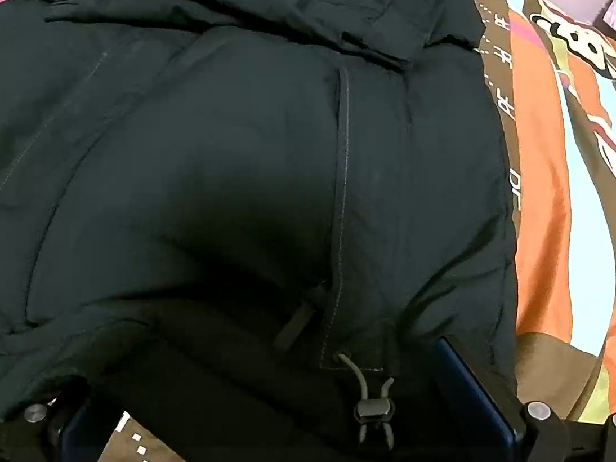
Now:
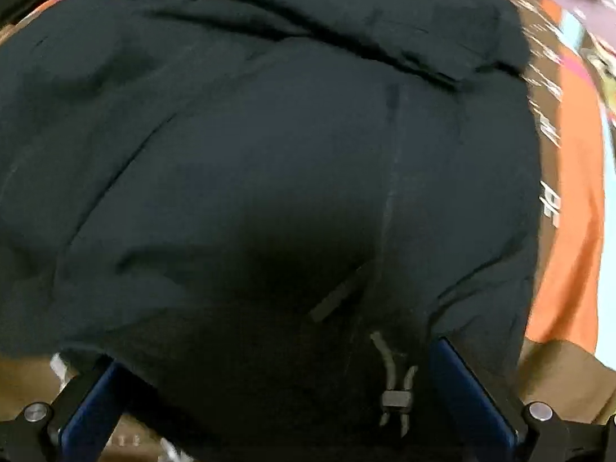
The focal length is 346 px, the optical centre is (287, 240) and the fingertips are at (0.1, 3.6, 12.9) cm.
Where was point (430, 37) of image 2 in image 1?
[370, 14]
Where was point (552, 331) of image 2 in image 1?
[526, 322]
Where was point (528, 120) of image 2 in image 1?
[485, 96]
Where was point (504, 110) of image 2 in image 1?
[458, 88]
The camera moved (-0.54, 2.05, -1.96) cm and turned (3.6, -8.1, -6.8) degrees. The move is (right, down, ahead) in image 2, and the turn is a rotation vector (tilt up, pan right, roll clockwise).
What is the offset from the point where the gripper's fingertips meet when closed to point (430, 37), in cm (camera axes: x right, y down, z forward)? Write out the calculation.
Match in image 1: (370, 14)
Lens distortion: too large to triangulate
Depth ≈ 23.3 cm
Right of the camera ≈ 11.9 cm
Down from the camera ≈ -16.9 cm
From the fingertips = (right, down, depth) − fingertips = (11.9, -16.9, 23.3) − (0.1, 3.6, 12.9) = (11.8, -20.5, 10.4) cm
Is that point where the fingertips would close? no
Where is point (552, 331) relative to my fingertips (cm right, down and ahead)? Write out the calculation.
Match in image 1: (526, 322)
Lens distortion: large, but it mostly cancels out here
Without the rotation = (526, 322) rotated by (-3.6, 8.1, 6.8) degrees = (598, 392)
Parallax in y = 392 − 331 = 61 px
Pixels from centre = 392 − 240 = 152 px
Depth = (focal length × move down − pixels from centre × move ahead) ÷ parallax = (346 × 2.05 − 152 × (-1.96)) ÷ 61 = (709.3 − (-297.92)) ÷ 61 = 1007.22 ÷ 61 = 16.5 cm
Right of the camera ≈ 16.7 cm
Down from the camera ≈ 5.7 cm
From the fingertips = (right, down, depth) − fingertips = (16.7, 5.7, 16.5) − (0.1, 3.6, 12.9) = (16.6, 2.1, 3.6) cm
Is that point where the fingertips would close? no
